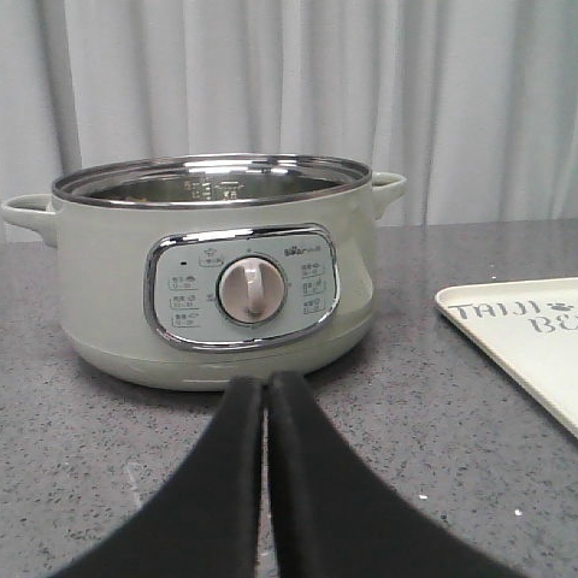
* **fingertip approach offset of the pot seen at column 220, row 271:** 8.6 inches
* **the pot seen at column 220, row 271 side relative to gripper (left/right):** left
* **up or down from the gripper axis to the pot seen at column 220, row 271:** down
